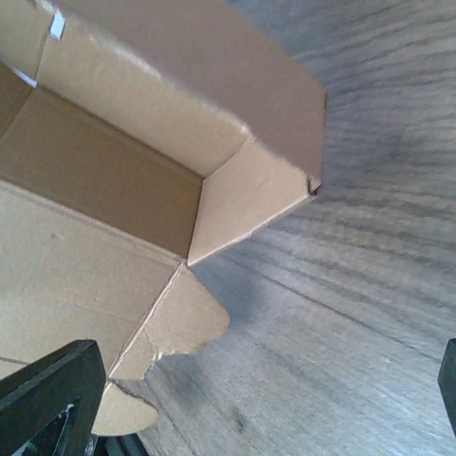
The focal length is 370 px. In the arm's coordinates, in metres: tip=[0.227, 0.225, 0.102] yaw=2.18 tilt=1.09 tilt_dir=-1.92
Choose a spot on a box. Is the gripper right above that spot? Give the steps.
Box: pixel (165, 137)
Where the gripper would land: (437, 366)
Gap right in the picture ≈ -0.089 m
Gap up in the picture ≈ 0.117 m
Picture right, in the arm's axes = (cos(yaw), sin(yaw)) = (cos(2.18), sin(2.18)) = (-0.572, 0.820)
Picture up, in the arm's axes = (-sin(yaw), cos(yaw)) = (-0.820, -0.572)
Move = gap right · picture right + gap up · picture up = -0.089 · (-0.572, 0.820) + 0.117 · (-0.820, -0.572) = (-0.045, -0.140) m
Goal = tip + move = (0.227, 0.225) + (-0.045, -0.140) = (0.182, 0.085) m
Distance to move = √((-0.045)² + (-0.140)²) = 0.147 m
Lined up (within 0.02 m)? 0.147 ≥ 0.02, so no
